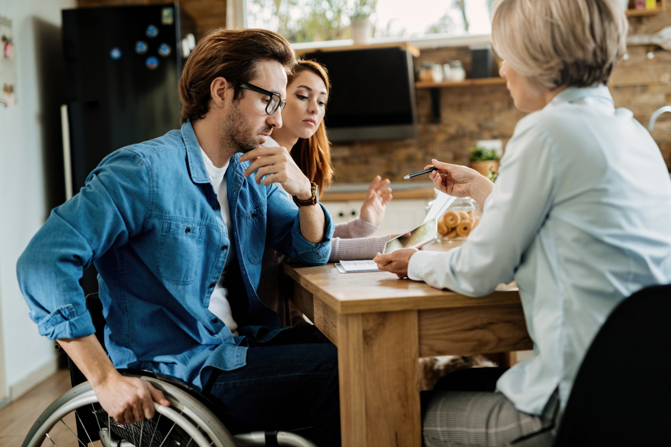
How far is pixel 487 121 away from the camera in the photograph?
13.4 feet

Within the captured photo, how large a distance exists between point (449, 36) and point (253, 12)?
1.53 metres

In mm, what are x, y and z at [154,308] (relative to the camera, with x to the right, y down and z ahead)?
(-414, 193, 1230)

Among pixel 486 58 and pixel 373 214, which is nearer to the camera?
pixel 373 214

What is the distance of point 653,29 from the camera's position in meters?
3.79

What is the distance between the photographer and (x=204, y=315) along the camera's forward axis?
127 centimetres

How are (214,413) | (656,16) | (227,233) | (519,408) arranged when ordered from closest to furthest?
(519,408) < (214,413) < (227,233) < (656,16)

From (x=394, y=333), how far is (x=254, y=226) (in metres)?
0.60

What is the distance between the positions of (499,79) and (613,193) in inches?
128

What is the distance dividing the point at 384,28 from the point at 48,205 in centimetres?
268

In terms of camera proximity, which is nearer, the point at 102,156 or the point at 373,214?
the point at 373,214

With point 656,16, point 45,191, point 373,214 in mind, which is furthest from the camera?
point 656,16

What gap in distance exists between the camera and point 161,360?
1.20 metres

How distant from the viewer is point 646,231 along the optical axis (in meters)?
0.89

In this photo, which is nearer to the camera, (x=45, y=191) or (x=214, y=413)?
(x=214, y=413)

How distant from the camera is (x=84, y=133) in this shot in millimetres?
3068

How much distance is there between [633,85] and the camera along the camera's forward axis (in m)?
3.83

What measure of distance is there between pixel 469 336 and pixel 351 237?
1.11 meters

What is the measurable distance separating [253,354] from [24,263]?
0.51 metres

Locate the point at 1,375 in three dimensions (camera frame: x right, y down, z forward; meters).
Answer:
(-1.60, 0.73, 2.59)

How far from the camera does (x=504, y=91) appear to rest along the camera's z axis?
404 centimetres

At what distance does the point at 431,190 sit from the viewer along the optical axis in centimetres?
359

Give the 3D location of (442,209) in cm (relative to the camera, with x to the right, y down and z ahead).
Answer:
(29, -4, 148)
